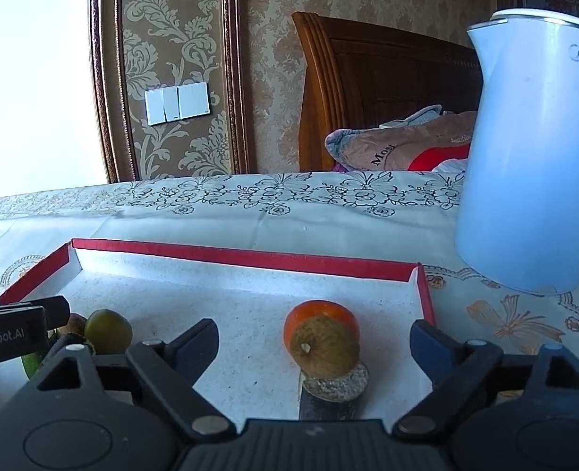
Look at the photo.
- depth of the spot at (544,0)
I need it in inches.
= 80.0
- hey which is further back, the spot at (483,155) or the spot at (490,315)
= spot at (483,155)
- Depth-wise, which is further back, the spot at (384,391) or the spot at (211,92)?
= spot at (211,92)
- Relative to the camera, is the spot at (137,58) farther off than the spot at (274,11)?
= no
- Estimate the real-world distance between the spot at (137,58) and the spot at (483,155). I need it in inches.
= 31.2
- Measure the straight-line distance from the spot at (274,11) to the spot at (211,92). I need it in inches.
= 14.0
